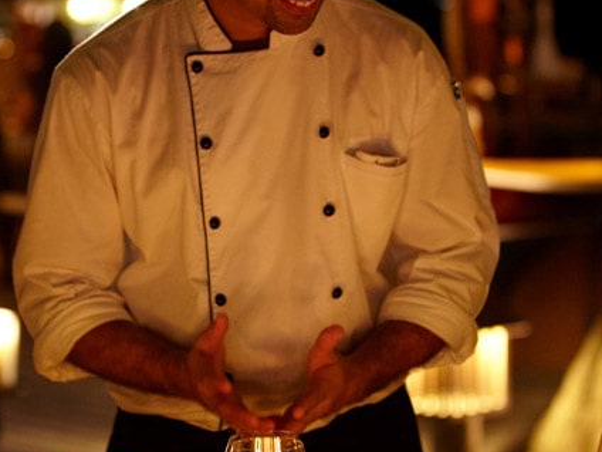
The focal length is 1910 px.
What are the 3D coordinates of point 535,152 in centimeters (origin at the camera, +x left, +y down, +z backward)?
(-118, -37, -966)

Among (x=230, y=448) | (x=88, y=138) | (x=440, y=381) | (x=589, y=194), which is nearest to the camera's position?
(x=230, y=448)

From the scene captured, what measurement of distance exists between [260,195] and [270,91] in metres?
0.18

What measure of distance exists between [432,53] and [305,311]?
1.62 ft

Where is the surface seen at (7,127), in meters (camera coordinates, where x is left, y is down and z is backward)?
(1.73, -0.58, -11.27)

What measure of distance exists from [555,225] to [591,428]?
228 cm

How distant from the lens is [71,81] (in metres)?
3.17

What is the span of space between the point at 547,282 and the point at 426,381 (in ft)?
8.47

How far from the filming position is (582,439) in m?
6.69

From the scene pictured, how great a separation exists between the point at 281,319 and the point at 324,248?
0.46 ft

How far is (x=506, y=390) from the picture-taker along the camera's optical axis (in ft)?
21.4

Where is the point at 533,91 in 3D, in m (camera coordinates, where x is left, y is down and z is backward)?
(-1.33, -0.77, -10.98)

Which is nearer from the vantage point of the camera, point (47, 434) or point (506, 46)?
point (47, 434)

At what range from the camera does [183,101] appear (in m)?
3.22

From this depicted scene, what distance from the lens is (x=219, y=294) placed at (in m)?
3.18

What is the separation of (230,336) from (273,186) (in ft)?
0.86

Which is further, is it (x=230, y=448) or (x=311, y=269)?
(x=311, y=269)

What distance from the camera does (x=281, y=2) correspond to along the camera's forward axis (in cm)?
304

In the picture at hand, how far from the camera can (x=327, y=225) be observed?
3219mm

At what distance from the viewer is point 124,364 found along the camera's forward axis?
10.1 ft

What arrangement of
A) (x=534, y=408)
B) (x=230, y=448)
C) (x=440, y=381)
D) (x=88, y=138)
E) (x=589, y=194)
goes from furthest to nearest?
(x=589, y=194) → (x=534, y=408) → (x=440, y=381) → (x=88, y=138) → (x=230, y=448)

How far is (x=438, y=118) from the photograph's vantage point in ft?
10.7

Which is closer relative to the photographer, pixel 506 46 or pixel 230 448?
pixel 230 448
